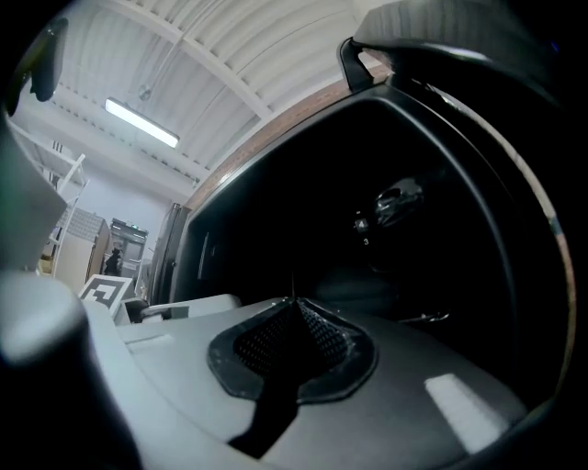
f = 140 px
In this image, the depth of the point at (274,115) is roughly 1.2 m.
Measured from the camera, the point at (181,231) is 0.5 m away.
The point at (184,185) has a depth from the camera of 2.2 m.
